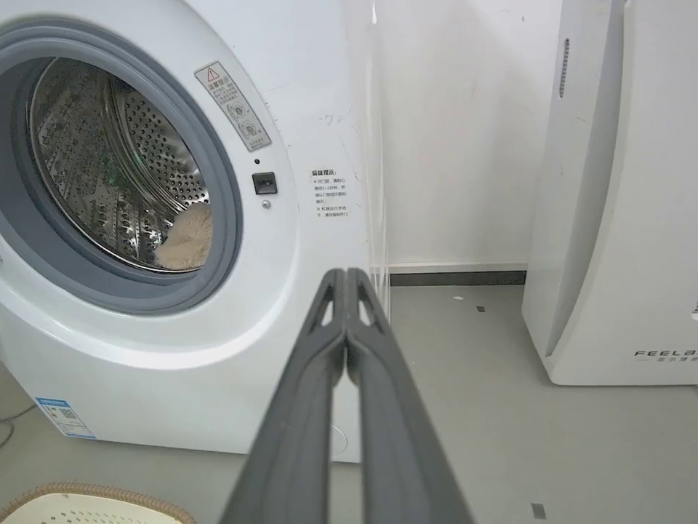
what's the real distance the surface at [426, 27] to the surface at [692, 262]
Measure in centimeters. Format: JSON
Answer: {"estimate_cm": 60.2}
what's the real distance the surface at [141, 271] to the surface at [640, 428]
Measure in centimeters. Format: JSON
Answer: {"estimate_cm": 84.8}
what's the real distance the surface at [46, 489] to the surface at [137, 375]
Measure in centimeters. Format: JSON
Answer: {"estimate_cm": 17.2}
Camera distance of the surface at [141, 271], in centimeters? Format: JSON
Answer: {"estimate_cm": 53.8}
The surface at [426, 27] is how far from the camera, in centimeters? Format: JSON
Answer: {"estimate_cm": 69.7}
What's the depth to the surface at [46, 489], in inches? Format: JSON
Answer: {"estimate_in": 17.2}
